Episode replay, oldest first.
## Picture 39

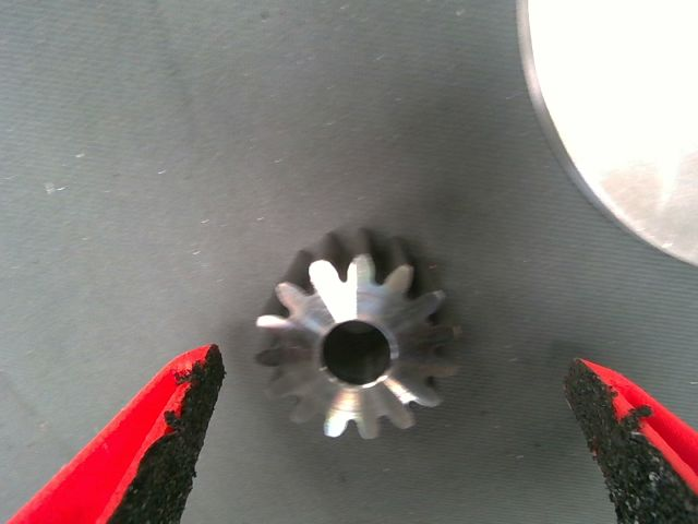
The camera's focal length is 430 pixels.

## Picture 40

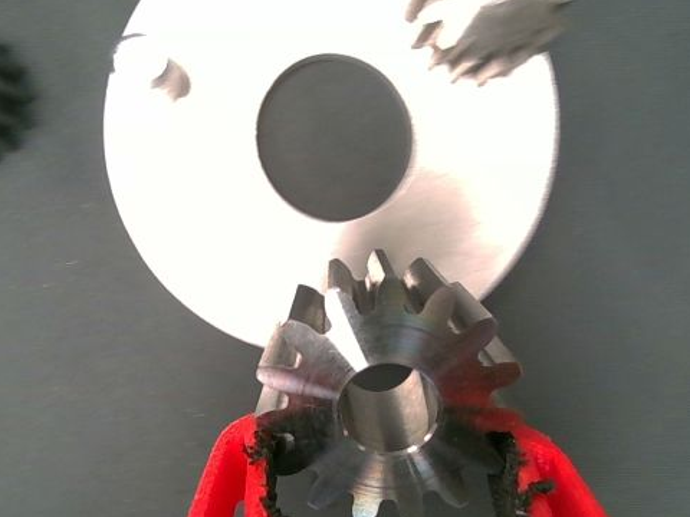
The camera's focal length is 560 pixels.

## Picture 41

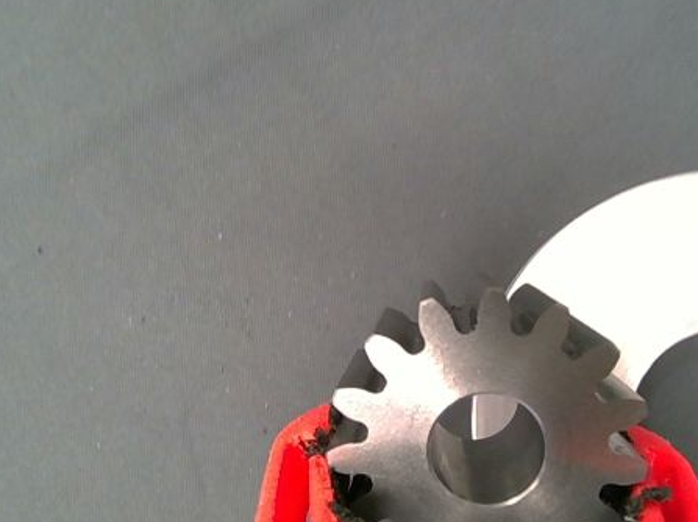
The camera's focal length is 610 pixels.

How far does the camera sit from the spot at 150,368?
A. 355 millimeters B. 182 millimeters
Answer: B. 182 millimeters
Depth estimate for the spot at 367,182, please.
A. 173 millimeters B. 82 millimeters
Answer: A. 173 millimeters
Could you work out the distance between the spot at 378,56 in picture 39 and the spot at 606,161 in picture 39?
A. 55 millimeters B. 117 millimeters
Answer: A. 55 millimeters
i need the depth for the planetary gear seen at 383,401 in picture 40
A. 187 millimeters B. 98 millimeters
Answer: B. 98 millimeters
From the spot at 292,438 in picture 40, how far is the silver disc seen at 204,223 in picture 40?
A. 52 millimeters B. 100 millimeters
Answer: B. 100 millimeters
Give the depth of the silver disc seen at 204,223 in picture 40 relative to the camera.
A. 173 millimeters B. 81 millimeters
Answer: A. 173 millimeters
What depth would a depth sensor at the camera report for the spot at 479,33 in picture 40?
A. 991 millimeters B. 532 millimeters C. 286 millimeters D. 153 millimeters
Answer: D. 153 millimeters
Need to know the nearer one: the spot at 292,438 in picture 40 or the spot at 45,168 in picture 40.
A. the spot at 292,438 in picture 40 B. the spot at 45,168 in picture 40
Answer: A. the spot at 292,438 in picture 40
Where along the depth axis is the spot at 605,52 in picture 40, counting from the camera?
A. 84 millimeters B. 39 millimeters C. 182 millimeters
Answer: C. 182 millimeters
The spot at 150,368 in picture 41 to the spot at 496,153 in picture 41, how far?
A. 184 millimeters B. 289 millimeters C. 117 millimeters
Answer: C. 117 millimeters
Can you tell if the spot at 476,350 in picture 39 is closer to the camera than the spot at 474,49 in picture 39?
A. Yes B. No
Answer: B. No
